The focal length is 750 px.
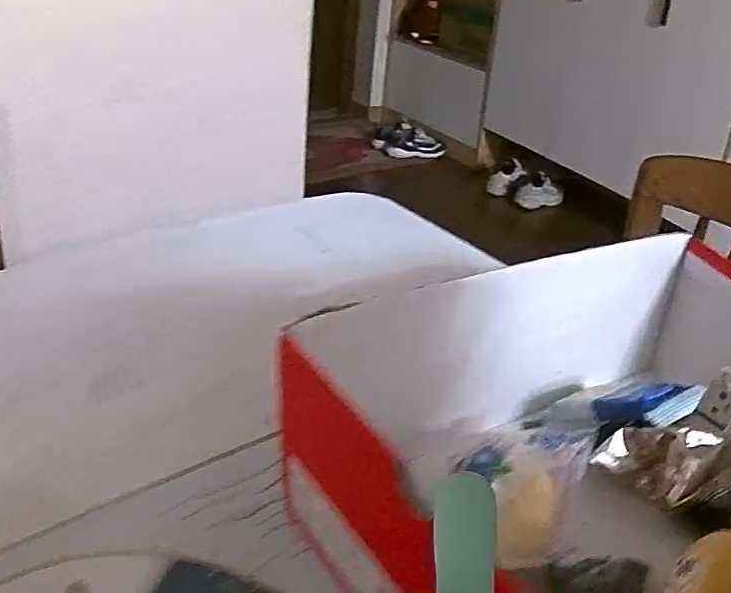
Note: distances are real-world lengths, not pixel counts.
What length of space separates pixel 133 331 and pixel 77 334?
0.042m

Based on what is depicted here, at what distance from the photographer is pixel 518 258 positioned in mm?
2293

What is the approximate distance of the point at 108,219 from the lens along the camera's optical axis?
50.75 inches

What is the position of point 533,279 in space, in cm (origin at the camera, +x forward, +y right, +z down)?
(39.3, 8.9, -1.0)

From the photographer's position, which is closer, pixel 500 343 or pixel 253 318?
pixel 500 343

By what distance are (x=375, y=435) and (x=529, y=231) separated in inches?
89.40

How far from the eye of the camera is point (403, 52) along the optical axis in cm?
307.5

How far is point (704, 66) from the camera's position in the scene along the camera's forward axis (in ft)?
6.334

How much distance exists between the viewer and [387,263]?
608mm

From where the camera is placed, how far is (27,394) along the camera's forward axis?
44.9 centimetres

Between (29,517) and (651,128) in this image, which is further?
(651,128)

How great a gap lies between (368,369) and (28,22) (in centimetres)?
99.6

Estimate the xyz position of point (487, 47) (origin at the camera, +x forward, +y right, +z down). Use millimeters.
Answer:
(2674, 424, -943)

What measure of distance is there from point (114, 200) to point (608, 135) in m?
1.616

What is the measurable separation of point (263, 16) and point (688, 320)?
105.4cm

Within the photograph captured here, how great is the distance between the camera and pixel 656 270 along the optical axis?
447 mm

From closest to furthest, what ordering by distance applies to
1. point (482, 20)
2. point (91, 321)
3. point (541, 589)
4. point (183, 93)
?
1. point (541, 589)
2. point (91, 321)
3. point (183, 93)
4. point (482, 20)

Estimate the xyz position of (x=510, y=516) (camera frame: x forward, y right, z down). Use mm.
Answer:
(318, 64, 97)

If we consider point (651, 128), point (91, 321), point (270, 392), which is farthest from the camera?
point (651, 128)

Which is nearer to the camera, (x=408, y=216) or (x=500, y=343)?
(x=500, y=343)

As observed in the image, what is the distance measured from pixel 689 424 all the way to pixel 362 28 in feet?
9.984

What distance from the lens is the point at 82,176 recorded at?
1.224 metres

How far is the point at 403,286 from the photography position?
1.909 feet
